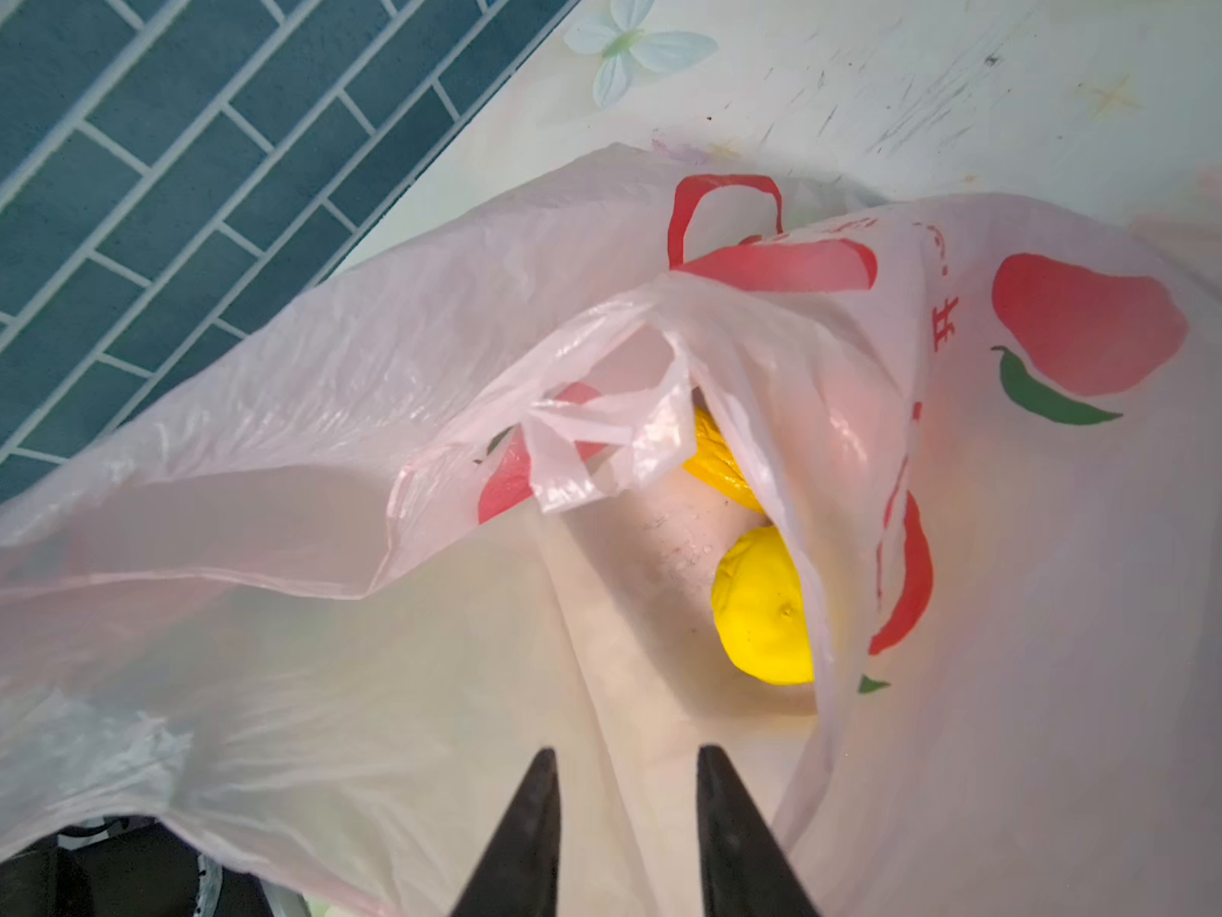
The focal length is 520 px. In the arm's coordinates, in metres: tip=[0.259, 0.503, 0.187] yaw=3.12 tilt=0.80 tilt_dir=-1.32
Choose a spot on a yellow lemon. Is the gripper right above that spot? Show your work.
Yellow lemon: at (754, 590)
Going straight down, the gripper lands at: (709, 692)
Error right in the picture ≈ 0.026 m
Error up in the picture ≈ 0.040 m
Picture right, in the arm's axes = (cos(yaw), sin(yaw)) = (cos(3.12), sin(3.12)) = (-1.000, 0.022)
Picture up, in the arm's axes = (-sin(yaw), cos(yaw)) = (-0.022, -1.000)
Move = error right × picture right + error up × picture up = 0.026 × (-1.000, 0.022) + 0.040 × (-0.022, -1.000) = (-0.027, -0.039) m
Target = tip + move = (0.259, 0.503) + (-0.027, -0.039) = (0.232, 0.464) m
Distance to move = √((-0.027)² + (-0.039)²) = 0.047 m
Lined up (within 0.02 m)? 0.047 ≥ 0.02, so no
